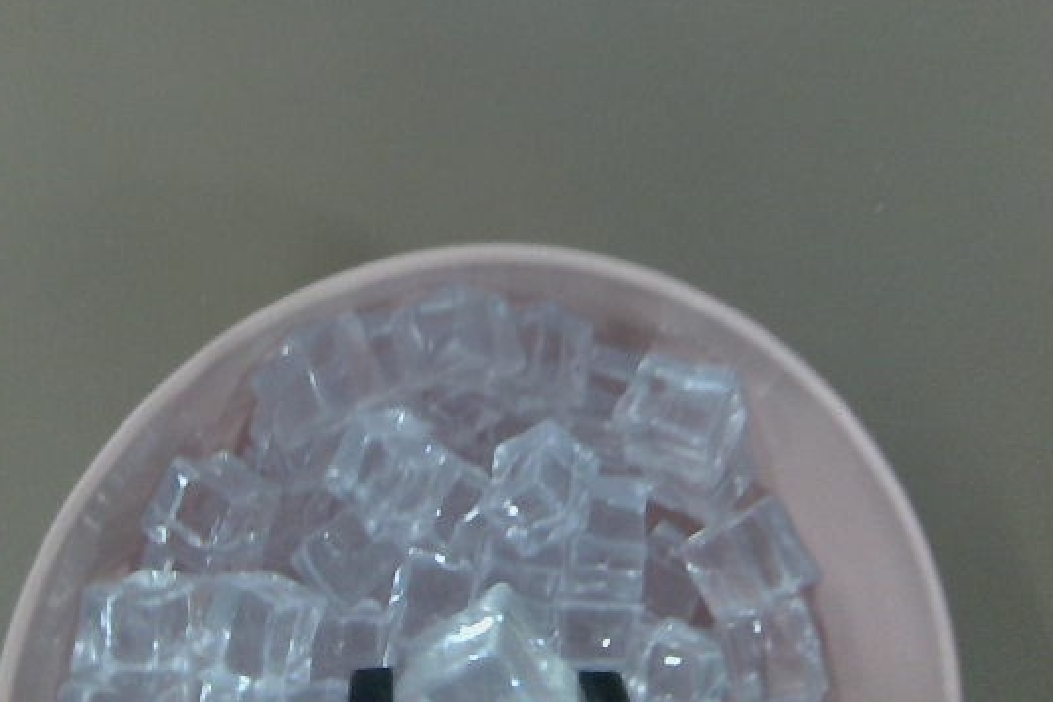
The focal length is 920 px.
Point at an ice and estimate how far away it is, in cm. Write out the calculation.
Location: (747, 562)
Opposite edges: (698, 586), (797, 537)
Size in the image = √((797 − 698)² + (586 − 537)²) = 110 px
Real size ≈ 2.8 cm
Depth = focal length × real size / size in the image = 920 × 2.8 / 110 = 23.4 cm
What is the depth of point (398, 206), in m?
0.288
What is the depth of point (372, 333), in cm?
21.2
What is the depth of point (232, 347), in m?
0.182
